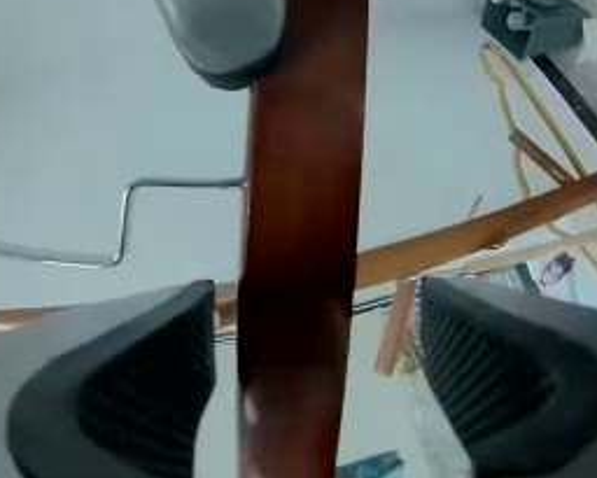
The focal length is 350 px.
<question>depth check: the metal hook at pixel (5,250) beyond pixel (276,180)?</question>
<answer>yes</answer>
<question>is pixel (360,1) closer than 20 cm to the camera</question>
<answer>yes</answer>
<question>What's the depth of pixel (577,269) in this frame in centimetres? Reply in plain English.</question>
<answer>Roughly 88.0 cm from the viewpoint.</answer>
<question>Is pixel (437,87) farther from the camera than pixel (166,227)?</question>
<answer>yes</answer>
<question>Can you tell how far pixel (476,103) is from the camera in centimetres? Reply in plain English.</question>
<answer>105.2 cm from the camera.</answer>
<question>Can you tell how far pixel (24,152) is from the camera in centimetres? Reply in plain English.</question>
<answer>About 104.2 cm.</answer>
